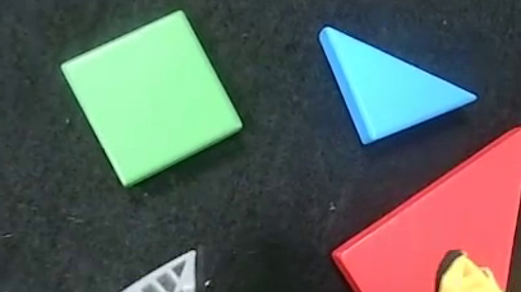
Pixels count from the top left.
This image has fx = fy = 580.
1. To bring the green square toward the small blue triangle at x=391, y=96, should the gripper drag it rightward in the image?
A) no
B) yes
B)
2. If this photo were rotated a full 360 degrees, would the small blue triangle at x=391, y=96 end up to the left or right of the green square?
A) left
B) right
B)
3. Scanning this photo from bottom to top, which of the red triangle at x=468, y=208 or the green square do you reach last?
A) the red triangle
B) the green square
B)
4. Cropping slivers off the image's lower edge, which object is lost sooner, the small blue triangle at x=391, y=96 or the red triangle at x=468, y=208?
A) the small blue triangle
B) the red triangle
B)
